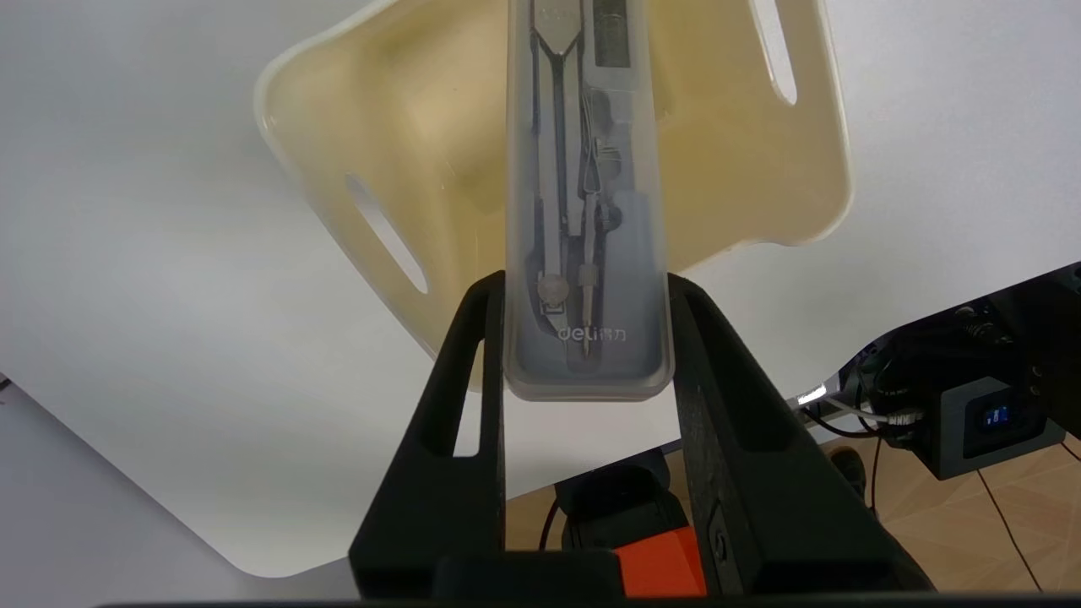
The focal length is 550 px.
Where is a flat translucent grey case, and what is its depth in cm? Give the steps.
Location: (588, 212)
Edge pixels: (507, 200), (662, 200)
Size in the image = 662 − 507 = 155 px
True size ≈ 3.4 cm
Depth = focal length × true size / size in the image = 550 × 3.4 / 155 = 12.1 cm
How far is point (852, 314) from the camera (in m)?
0.311
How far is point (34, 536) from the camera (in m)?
0.281
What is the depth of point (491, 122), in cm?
24.5
